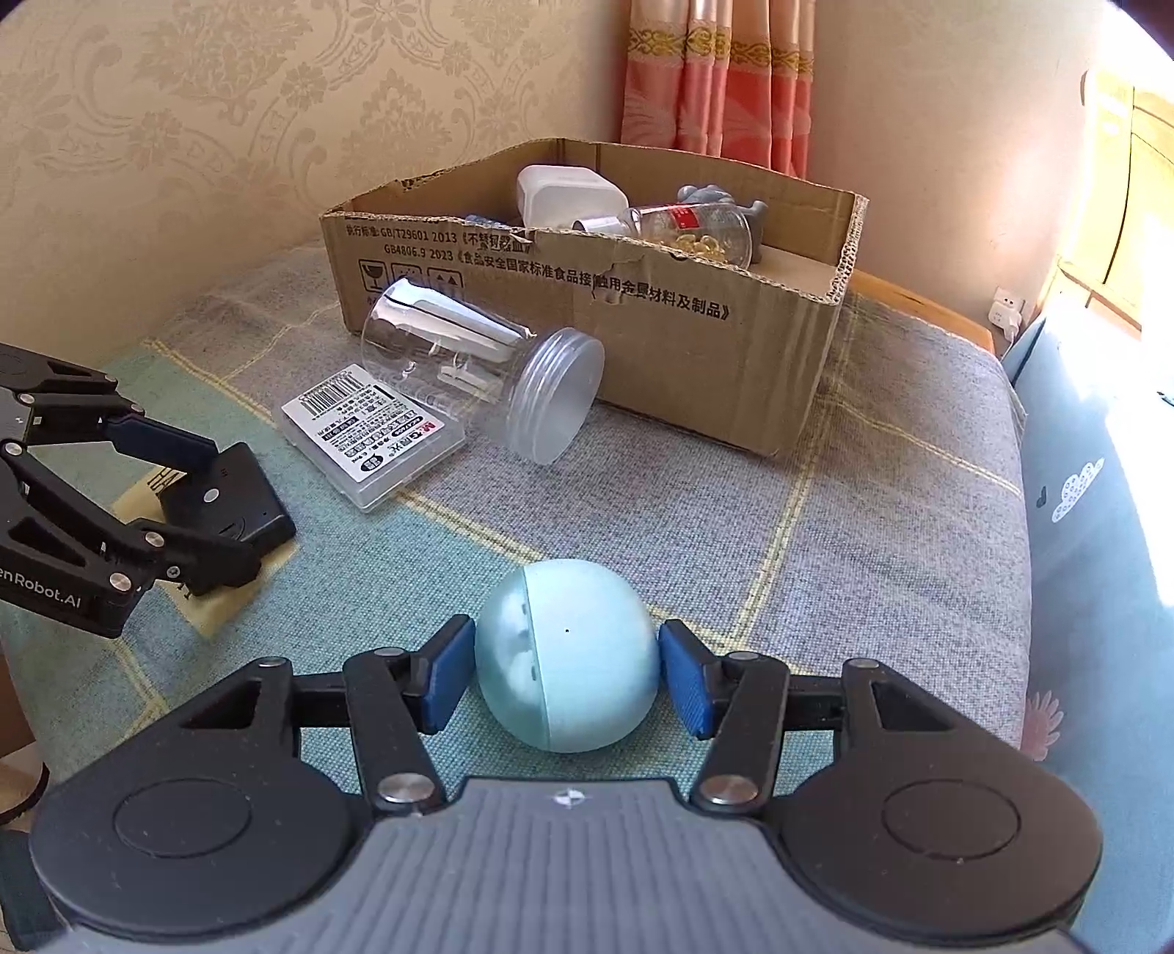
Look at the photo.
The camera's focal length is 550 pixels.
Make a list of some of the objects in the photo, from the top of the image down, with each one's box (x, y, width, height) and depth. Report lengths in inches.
1. red curtain: [621, 0, 194, 177], 28.1 in
2. cardboard box: [321, 139, 546, 317], 7.4 in
3. white plastic container: [517, 164, 112, 64], 11.9 in
4. gray toy figure: [677, 184, 91, 79], 11.9 in
5. clear glass bottle: [574, 203, 180, 65], 10.1 in
6. clear plastic jar: [362, 278, 242, 187], 7.2 in
7. white power socket: [988, 287, 38, 55], 38.0 in
8. clear plastic case: [275, 365, 190, 146], 8.4 in

